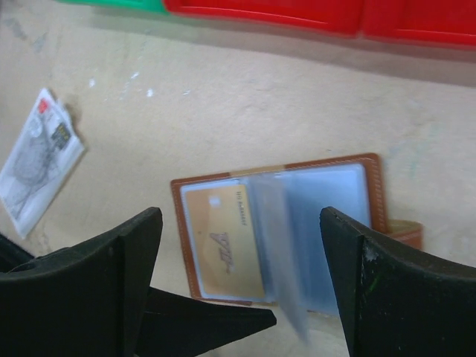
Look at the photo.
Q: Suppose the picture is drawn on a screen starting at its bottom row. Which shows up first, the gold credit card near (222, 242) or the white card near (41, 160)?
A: the gold credit card
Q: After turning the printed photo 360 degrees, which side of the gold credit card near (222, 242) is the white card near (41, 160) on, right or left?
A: left
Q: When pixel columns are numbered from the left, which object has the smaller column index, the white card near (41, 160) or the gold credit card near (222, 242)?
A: the white card
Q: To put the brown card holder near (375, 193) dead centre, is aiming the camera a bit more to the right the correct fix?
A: yes
